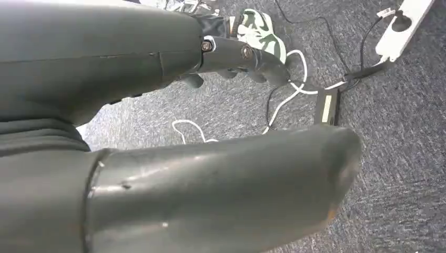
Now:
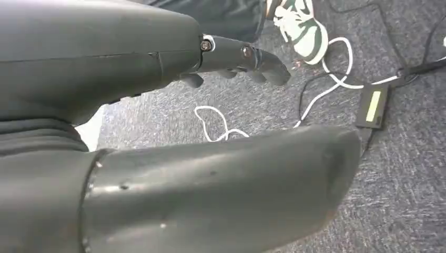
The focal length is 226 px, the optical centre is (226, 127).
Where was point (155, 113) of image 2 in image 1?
[136, 129]
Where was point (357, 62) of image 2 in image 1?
[312, 70]
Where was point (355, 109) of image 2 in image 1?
[313, 112]
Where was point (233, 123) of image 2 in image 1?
[210, 134]
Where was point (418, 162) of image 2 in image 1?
[366, 154]
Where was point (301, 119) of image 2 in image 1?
[269, 125]
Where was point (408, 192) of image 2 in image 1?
[360, 181]
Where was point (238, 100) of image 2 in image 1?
[213, 112]
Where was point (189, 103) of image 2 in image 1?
[168, 117]
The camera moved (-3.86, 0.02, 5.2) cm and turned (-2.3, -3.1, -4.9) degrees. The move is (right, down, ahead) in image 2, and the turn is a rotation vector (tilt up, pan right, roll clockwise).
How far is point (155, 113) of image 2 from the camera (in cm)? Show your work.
Match in image 1: (136, 129)
Lens distortion: small
With the camera's turn undone = (136, 129) rotated by (2.3, 3.1, 4.9) degrees = (150, 113)
Parallax in x = 150 - 155 = -5 px, too small to triangulate
Estimated depth: about 108.7 cm
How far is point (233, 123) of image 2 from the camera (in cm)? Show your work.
Match in image 1: (210, 134)
Lens distortion: small
With the camera's turn undone = (210, 134) rotated by (2.3, 3.1, 4.9) degrees = (222, 124)
Parallax in x = 222 - 233 = -11 px
Pixels from centre = 222 - 226 = -4 px
Depth = (focal length * move right - pixels from centre * move ahead) / parallax = (226 * (-3.86) - (-4) * 5.2) / (-11) = (-872.36 - (-20.8)) / (-11) = -851.56 / (-11) = 77.4 cm
